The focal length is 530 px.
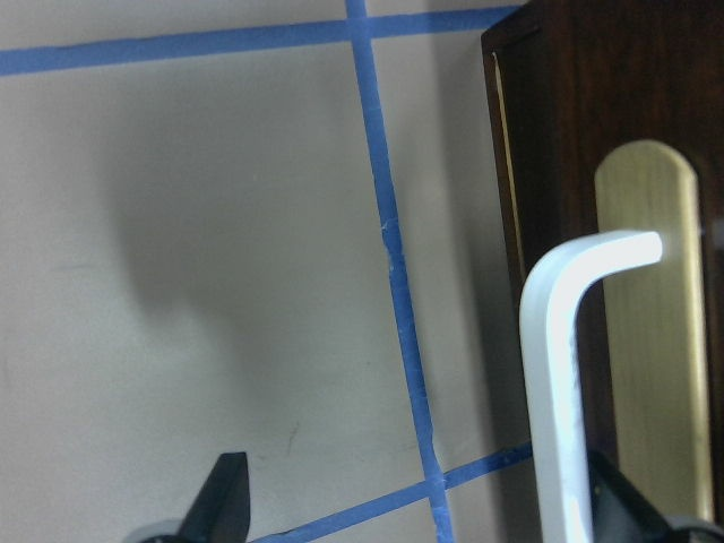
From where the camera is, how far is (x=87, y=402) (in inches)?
9.76

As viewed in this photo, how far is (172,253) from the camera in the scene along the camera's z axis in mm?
248

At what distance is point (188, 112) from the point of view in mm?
239

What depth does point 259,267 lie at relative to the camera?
10.29 inches

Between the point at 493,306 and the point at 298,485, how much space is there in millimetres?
148

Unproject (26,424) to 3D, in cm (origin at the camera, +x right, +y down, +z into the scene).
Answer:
(-15.8, 7.1, 24.1)

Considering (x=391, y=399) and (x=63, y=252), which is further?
(x=391, y=399)

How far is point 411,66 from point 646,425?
193 mm

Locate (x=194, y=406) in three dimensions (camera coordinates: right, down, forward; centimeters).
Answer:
(-8.8, 6.8, 26.3)

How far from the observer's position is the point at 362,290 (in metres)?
0.280

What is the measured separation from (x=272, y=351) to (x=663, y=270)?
0.181 metres

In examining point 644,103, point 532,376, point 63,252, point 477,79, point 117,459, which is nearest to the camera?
point 532,376

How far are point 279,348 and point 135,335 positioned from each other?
2.71 inches

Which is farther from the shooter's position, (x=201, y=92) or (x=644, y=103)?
(x=201, y=92)

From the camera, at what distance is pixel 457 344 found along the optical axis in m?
0.303

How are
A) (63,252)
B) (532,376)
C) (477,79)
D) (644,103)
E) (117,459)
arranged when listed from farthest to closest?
(477,79) → (117,459) → (63,252) → (644,103) → (532,376)

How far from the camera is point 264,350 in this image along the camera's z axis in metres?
0.269

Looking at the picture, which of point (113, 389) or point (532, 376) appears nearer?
point (532, 376)

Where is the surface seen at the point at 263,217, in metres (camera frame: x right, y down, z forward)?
(-0.053, -0.026, 0.258)

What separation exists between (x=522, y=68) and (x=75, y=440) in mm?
278

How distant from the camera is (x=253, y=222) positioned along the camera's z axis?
0.257 meters

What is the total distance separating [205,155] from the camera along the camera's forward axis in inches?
9.63

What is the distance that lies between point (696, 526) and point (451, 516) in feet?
0.781
